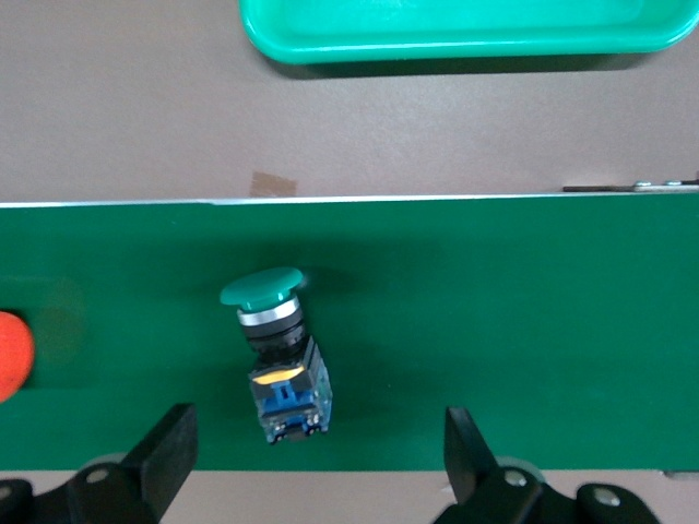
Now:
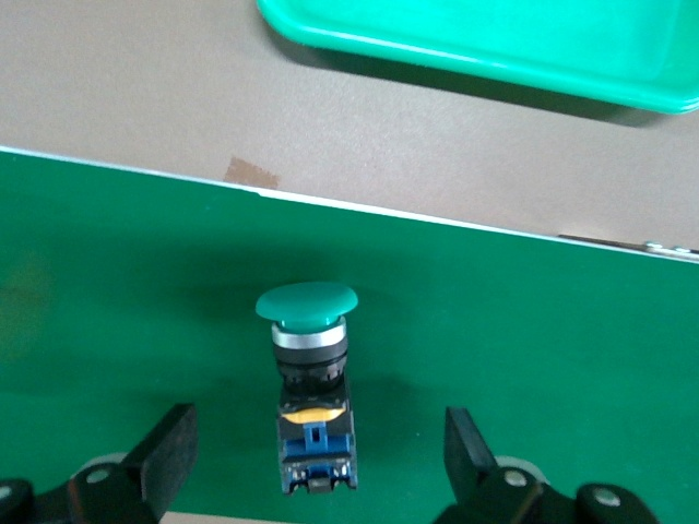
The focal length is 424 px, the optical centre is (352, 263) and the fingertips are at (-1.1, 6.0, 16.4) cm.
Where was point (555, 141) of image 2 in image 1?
[545, 99]
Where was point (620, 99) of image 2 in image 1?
[599, 49]
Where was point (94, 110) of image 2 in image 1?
[135, 155]
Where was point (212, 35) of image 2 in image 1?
[218, 71]
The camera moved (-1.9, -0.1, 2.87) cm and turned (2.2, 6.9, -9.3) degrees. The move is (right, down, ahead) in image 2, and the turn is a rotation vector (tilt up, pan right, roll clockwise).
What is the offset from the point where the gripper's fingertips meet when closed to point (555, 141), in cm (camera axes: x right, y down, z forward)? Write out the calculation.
Same point in image 1: (545, 99)
Lens distortion: small
With the camera's turn undone = (545, 99) rotated by (-2.2, -6.9, 9.3) degrees = (505, 152)
Disparity in x = 505 - 555 = -50 px
Pixels from centre = 505 - 352 = 153 px
Depth = (focal length * move right - pixels from centre * move ahead) / disparity = (424 * (-1.9) - 153 * 2.87) / (-50) = (-805.6 - 439.11) / (-50) = -1244.71 / (-50) = 24.9 cm
Right of the camera = (x - centre x) * depth / focal length = (555 - 352) * 24.9 / 424 = 11.9 cm
Down from the camera = (y - centre y) * depth / focal length = (141 - 263) * 24.9 / 424 = -7.2 cm
From the fingertips = (right, down, depth) - fingertips = (11.9, -7.2, 24.9) - (-1.1, 6.0, 16.4) = (13.0, -13.2, 8.5) cm
Would the fingertips close on that exact spot? no
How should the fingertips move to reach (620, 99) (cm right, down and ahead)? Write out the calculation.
Same point in image 1: (599, 49)
Lens distortion: small
With the camera's turn undone = (599, 49) rotated by (-2.2, -6.9, 9.3) degrees = (559, 117)
Disparity in x = 559 - 620 = -61 px
Pixels from centre = 559 - 352 = 207 px
Depth = (focal length * move right - pixels from centre * move ahead) / disparity = (424 * (-1.9) - 207 * 2.87) / (-61) = (-805.6 - 594.09) / (-61) = -1399.69 / (-61) = 22.9 cm
Right of the camera ~ 14.7 cm
Down from the camera ~ -9.0 cm
From the fingertips = (right, down, depth) - fingertips = (14.7, -9.0, 22.9) - (-1.1, 6.0, 16.4) = (15.8, -15.0, 6.5) cm
Would the fingertips close on that exact spot? no
